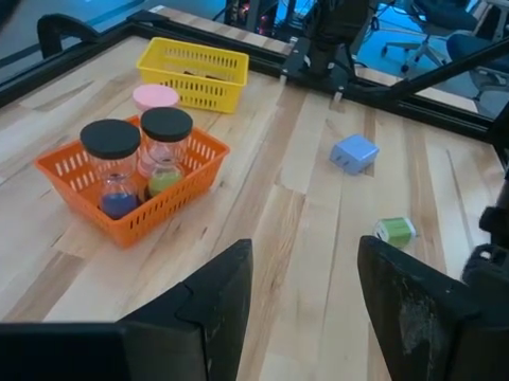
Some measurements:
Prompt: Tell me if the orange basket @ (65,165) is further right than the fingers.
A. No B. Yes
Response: A

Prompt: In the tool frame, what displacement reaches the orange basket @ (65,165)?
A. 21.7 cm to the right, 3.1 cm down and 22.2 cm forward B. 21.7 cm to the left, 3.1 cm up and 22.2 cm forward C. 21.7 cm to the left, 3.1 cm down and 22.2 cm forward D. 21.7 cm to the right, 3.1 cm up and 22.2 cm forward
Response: C

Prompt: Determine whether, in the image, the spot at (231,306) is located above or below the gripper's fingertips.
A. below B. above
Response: A

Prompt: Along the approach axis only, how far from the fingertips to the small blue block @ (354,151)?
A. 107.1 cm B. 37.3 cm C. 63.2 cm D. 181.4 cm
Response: B

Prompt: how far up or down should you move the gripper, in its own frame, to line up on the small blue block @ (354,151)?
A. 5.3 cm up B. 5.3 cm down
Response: B

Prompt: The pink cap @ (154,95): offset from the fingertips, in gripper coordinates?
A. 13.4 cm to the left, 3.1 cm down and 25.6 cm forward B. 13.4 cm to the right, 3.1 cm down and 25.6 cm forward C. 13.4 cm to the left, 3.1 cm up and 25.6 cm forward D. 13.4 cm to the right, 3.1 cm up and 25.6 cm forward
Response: C

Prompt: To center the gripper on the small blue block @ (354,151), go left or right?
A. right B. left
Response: A

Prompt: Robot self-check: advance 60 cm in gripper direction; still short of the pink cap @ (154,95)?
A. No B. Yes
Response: A

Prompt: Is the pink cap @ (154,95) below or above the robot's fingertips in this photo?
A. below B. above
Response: B

